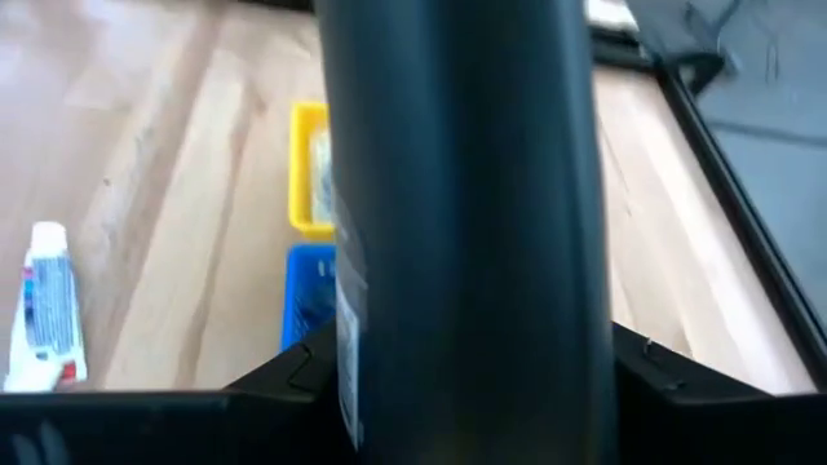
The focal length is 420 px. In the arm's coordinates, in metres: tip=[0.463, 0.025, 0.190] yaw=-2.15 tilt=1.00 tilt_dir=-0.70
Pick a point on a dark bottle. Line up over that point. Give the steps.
Dark bottle: at (465, 169)
Spot straight below the gripper: (455, 307)
Gap right in the picture ≈ -0.016 m, ignoring height (the point only appears right of the landing spot because of the viewpoint)
Gap up in the picture ≈ -0.010 m, ignoring height (the point only appears above the landing spot because of the viewpoint)
Picture right, in the arm's axes = (cos(yaw), sin(yaw)) = (cos(-2.15), sin(-2.15)) = (-0.547, -0.837)
Picture up, in the arm's axes = (-sin(yaw), cos(yaw)) = (0.837, -0.547)
Move = gap right * picture right + gap up * picture up = -0.016 * (-0.547, -0.837) + (-0.010) * (0.837, -0.547) = (0.000, 0.019) m
Target = tip + move = (0.463, 0.025) + (0.000, 0.019) = (0.463, 0.044) m
Distance to move = sqrt(0.000^2 + 0.019^2) = 0.019 m
Already lined up (within 0.02 m)? 0.019 < 0.02, so yes
